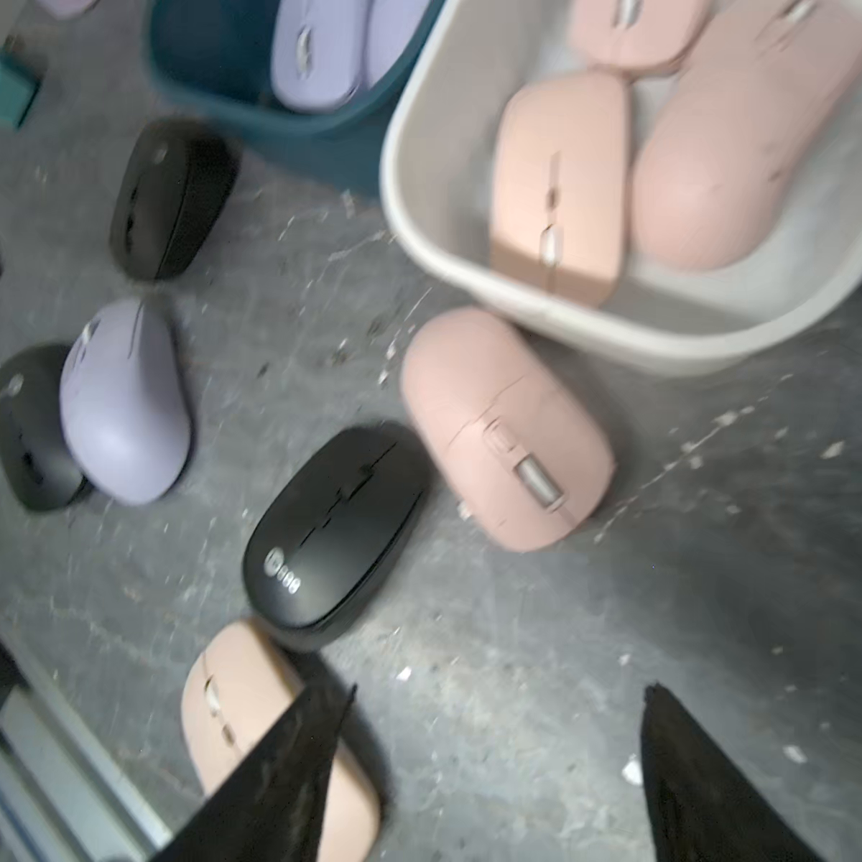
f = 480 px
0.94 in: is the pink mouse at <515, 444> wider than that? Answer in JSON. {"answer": true}
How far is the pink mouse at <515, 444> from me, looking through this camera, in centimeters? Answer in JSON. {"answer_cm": 17.9}
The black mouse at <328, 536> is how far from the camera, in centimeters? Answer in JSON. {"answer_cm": 20.2}
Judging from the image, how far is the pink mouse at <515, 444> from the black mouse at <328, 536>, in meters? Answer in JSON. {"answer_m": 0.088}
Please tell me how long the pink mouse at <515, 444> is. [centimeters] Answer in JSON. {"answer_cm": 10.0}
